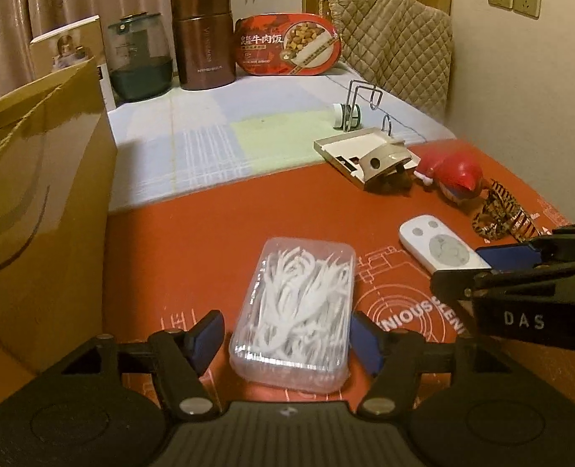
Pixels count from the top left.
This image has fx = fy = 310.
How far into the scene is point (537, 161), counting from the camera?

Roughly 63 centimeters.

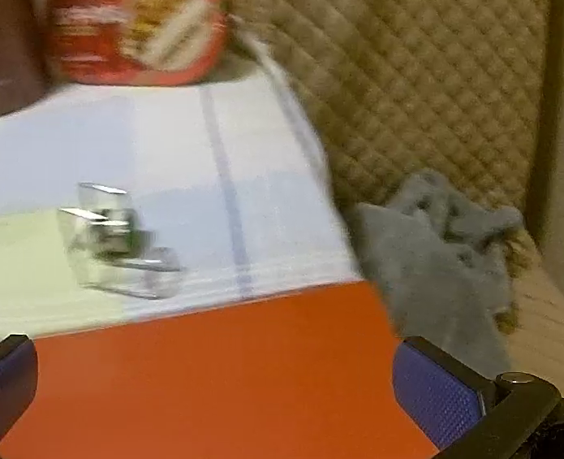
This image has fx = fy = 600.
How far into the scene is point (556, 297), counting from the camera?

Roughly 78 centimeters.

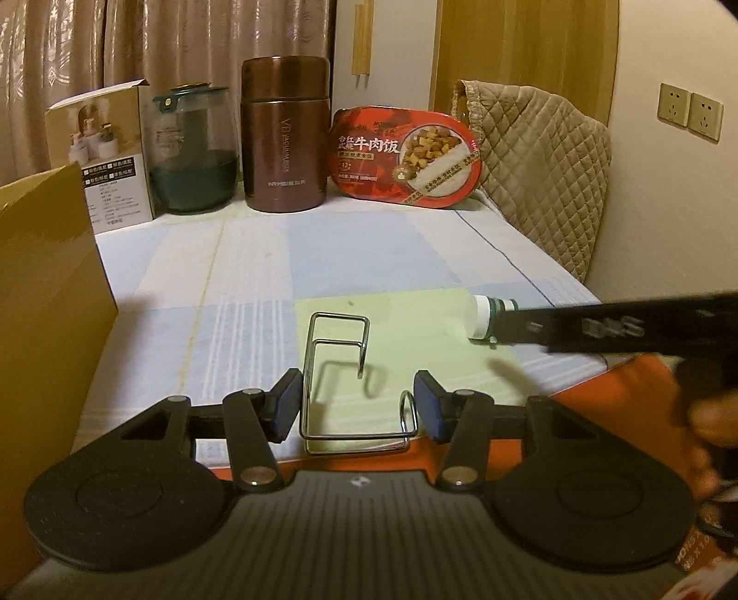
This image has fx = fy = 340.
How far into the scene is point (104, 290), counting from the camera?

Roughly 21 centimeters.

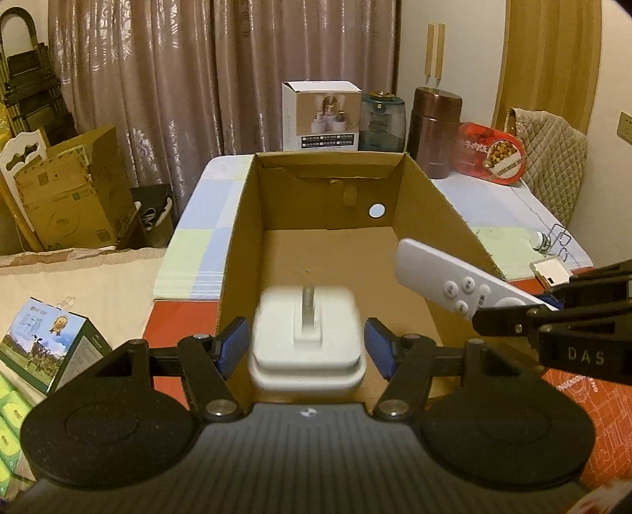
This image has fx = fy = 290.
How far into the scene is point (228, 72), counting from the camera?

Roughly 114 centimeters.

